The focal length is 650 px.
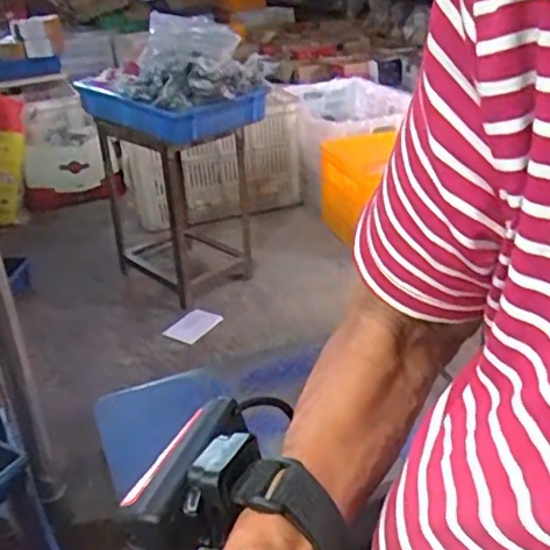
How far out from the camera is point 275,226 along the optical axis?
75.47 inches

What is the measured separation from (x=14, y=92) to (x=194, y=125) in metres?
1.478

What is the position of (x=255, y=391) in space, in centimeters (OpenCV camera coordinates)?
(-3.6, 21.0, 117.9)

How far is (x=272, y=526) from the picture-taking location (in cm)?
23.9

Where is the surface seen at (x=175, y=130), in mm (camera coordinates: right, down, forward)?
(-207, -298, 1336)

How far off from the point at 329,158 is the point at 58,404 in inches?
37.20

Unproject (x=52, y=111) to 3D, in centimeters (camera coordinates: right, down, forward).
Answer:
(-83.2, -61.4, 241.1)

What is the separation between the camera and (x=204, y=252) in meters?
1.715

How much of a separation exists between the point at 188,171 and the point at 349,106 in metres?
0.753

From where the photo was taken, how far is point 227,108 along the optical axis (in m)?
1.375

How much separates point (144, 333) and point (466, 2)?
143.4cm

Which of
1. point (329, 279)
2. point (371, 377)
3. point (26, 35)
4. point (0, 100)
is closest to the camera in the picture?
point (371, 377)

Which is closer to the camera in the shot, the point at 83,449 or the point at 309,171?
the point at 83,449

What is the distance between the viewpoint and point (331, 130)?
197.4cm

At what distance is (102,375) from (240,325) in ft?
1.107

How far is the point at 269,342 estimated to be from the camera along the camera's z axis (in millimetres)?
1455

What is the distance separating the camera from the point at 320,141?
198.5 cm

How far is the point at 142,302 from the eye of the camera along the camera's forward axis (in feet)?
5.561

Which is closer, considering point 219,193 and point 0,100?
point 219,193

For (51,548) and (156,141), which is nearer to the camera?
(51,548)

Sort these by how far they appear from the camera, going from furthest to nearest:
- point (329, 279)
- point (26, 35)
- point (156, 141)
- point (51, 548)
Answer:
1. point (26, 35)
2. point (329, 279)
3. point (156, 141)
4. point (51, 548)

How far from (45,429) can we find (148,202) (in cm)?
92.2

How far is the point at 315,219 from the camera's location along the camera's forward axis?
1900 millimetres
